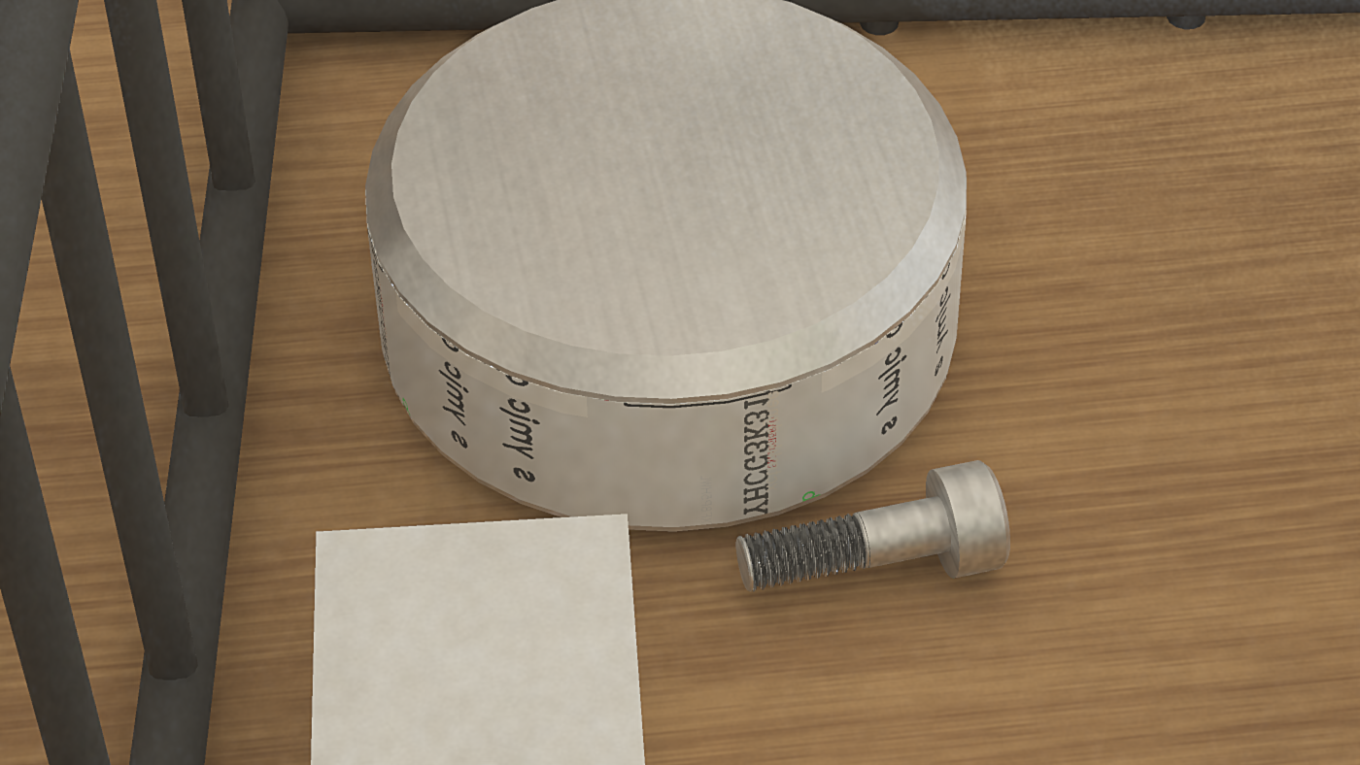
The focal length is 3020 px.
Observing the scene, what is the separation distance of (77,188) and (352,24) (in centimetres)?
16.6

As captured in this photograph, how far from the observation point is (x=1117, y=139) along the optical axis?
478mm

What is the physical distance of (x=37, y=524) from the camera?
11.84 inches

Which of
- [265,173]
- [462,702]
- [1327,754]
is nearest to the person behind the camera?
[462,702]

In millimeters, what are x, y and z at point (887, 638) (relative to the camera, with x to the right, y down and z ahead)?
(28, 35, 410)

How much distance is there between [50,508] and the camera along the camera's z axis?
0.428m

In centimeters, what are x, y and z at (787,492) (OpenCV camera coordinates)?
(1.5, 1.5, 41.7)

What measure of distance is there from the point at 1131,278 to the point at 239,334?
0.134 meters

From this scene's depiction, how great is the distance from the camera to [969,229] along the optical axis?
464 mm

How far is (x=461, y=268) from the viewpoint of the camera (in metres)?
0.410

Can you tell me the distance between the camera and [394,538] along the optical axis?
37.3 cm

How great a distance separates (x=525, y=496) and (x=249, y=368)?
48mm

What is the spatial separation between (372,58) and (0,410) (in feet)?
0.738

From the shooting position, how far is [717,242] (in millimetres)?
413

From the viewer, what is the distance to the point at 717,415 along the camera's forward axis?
40.2cm

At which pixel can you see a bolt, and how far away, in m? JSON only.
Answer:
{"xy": [892, 534], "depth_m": 0.409}

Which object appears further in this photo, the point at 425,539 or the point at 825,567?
the point at 825,567

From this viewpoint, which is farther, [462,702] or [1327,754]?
[1327,754]
